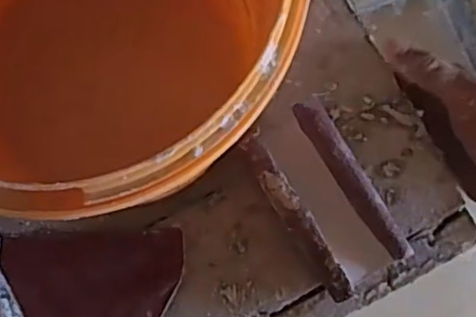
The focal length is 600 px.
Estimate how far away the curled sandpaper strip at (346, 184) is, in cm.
32.3
